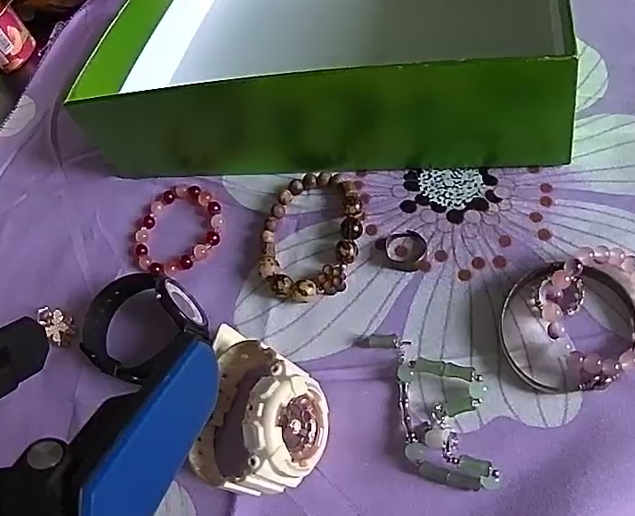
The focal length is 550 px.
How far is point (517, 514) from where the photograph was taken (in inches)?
7.35

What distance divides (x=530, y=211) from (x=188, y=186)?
0.643ft

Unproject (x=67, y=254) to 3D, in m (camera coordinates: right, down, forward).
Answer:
(-0.166, 0.003, 0.335)

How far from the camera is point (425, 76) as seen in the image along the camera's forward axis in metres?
0.214

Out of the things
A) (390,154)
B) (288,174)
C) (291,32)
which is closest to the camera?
(390,154)

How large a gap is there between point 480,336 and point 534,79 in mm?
112

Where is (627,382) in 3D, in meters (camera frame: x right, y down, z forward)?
(0.123, 0.055, 0.194)

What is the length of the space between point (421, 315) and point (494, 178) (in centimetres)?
8.0

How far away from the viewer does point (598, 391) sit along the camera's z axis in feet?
0.650

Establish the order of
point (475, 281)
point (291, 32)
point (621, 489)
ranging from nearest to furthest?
point (621, 489) < point (475, 281) < point (291, 32)

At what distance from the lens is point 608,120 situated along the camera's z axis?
253 mm

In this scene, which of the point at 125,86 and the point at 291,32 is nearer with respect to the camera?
the point at 125,86

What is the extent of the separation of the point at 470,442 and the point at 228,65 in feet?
0.955

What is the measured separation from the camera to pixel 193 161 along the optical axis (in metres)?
0.309

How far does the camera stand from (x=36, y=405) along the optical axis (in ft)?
0.948

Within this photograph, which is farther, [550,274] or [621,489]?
[550,274]

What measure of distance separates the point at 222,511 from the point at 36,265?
21.3 centimetres

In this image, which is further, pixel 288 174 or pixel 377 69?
pixel 288 174

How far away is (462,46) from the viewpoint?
1.004ft

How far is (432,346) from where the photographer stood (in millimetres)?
233

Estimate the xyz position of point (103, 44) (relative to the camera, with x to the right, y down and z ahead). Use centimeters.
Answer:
(-14.2, -12.6, 31.2)

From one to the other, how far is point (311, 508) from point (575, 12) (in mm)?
324

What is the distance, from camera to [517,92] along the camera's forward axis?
8.30 inches
